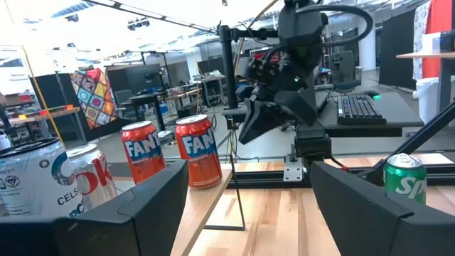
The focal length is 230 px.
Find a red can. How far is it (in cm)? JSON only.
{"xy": [196, 143], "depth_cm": 38.5}
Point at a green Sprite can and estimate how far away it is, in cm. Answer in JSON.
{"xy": [405, 171], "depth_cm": 40.4}
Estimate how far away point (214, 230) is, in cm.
51.5
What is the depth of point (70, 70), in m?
4.86
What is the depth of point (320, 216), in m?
0.50
